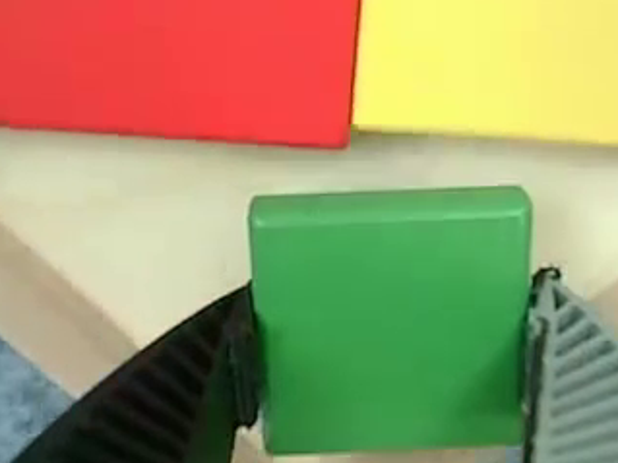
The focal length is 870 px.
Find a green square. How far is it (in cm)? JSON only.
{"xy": [390, 293], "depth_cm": 11.9}
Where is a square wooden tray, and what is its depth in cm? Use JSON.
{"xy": [59, 235], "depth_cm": 13.5}
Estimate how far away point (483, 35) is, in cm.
11.1
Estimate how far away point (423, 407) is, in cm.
12.6
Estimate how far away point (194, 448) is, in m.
0.098
